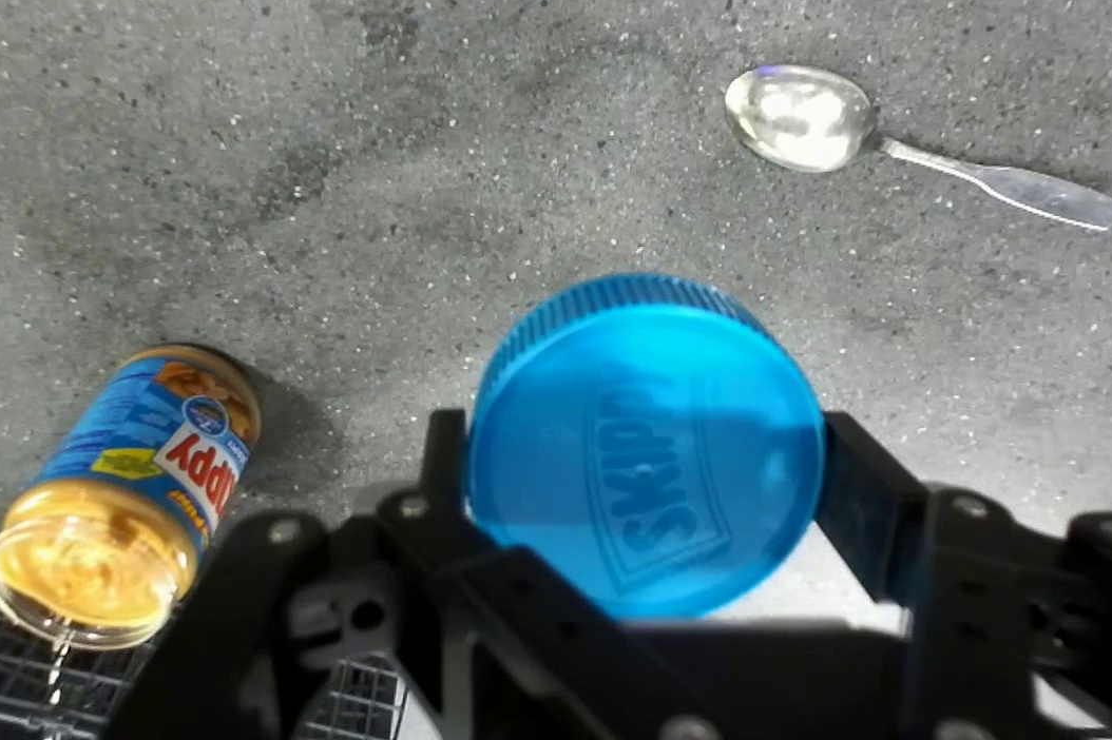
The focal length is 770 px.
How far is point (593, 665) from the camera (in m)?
0.079
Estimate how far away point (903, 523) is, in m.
0.129
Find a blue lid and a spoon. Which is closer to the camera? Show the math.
Blue lid: at (650, 434), depth ≈ 15.2 cm
Spoon: at (802, 119), depth ≈ 30.0 cm
Compare the depths: 15.2 < 30.0
Closer: blue lid
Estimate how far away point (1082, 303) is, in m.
0.346
